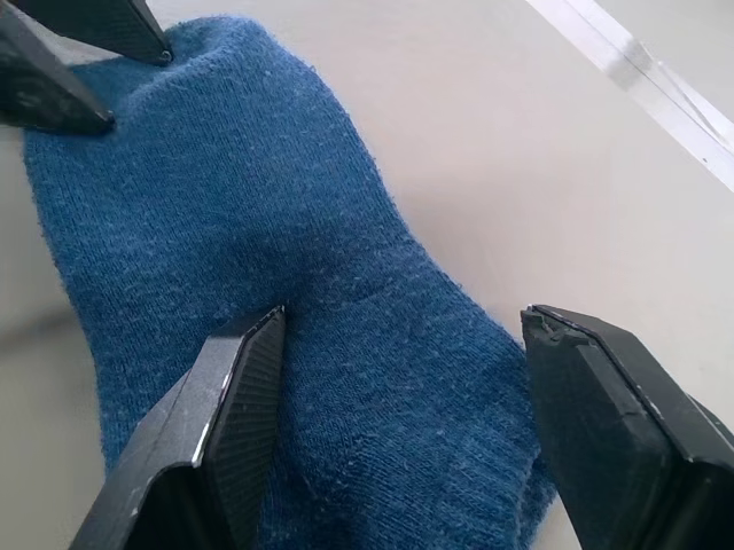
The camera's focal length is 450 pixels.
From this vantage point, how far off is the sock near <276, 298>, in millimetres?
100 millimetres
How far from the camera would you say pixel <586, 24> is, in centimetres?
23.2 centimetres
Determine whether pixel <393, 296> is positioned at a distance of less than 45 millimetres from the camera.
no
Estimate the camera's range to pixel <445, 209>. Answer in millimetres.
133 millimetres
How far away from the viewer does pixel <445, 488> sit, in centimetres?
8.3 centimetres
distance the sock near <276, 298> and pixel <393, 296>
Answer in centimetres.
2.6 centimetres
